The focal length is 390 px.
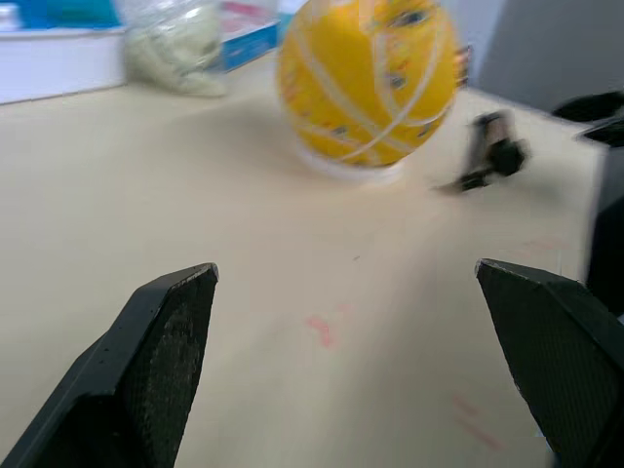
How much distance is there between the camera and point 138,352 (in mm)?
59

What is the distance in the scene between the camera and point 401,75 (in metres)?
0.29

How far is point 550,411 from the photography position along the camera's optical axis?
73 millimetres

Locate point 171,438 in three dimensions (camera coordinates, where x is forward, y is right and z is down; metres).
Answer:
(0.069, -0.026, 0.038)

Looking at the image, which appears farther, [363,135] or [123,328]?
[363,135]

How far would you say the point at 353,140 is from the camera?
330 millimetres

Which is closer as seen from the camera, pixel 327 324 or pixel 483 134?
pixel 327 324

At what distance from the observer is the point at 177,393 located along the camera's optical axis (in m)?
0.07

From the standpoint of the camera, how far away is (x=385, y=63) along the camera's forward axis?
11.12 inches

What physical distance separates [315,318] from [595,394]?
0.17 metres

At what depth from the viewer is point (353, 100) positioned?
0.30m

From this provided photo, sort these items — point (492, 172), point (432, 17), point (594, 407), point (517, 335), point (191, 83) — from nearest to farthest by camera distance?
point (594, 407) < point (517, 335) < point (432, 17) < point (492, 172) < point (191, 83)

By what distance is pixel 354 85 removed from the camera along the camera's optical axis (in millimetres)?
291

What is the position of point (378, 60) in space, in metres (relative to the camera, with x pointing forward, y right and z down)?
(0.281, 0.050, -0.126)

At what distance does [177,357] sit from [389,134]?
28.5 cm

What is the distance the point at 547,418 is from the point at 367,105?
0.868ft

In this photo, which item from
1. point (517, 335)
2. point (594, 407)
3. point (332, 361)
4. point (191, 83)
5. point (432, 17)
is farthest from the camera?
point (191, 83)

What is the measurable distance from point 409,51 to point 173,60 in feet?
1.03

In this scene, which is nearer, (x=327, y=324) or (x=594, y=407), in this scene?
(x=594, y=407)

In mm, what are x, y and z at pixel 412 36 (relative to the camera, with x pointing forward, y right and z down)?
(281, 75, -144)

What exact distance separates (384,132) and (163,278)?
0.889ft

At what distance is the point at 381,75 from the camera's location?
11.28 inches
